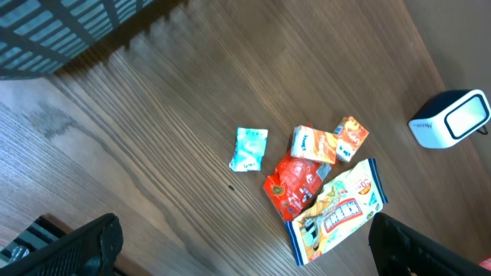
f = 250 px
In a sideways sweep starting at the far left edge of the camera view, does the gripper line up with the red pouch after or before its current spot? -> After.
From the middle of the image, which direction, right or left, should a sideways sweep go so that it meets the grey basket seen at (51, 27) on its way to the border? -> Left.
